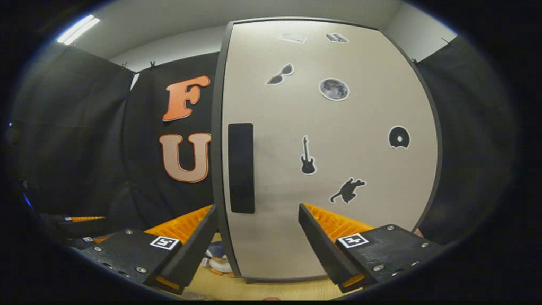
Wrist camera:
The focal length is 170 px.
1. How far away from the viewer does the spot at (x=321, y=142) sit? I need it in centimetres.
It's 23.0 cm away.
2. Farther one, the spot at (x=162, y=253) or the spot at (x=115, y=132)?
The spot at (x=115, y=132) is farther.
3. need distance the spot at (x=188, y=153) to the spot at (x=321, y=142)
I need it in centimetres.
Around 73.5 cm, point to point.
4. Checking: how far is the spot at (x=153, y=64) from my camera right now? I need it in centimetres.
Around 80.2 cm.
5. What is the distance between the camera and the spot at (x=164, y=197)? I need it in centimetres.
78.5 cm or so.
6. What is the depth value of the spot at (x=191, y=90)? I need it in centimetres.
Close to 77.9 cm.
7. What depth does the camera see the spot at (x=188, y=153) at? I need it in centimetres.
Maybe 78.0 cm.
